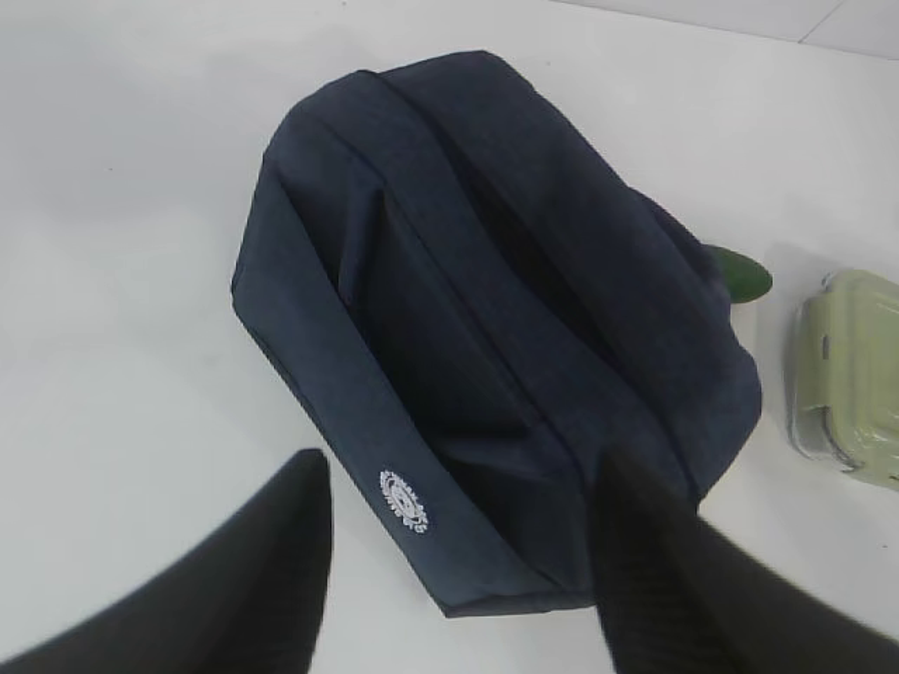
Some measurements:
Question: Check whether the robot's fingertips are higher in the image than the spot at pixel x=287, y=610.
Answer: Yes.

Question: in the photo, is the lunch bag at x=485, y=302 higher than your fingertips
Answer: Yes.

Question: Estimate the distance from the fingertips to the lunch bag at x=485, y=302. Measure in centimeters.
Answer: 11.2cm.

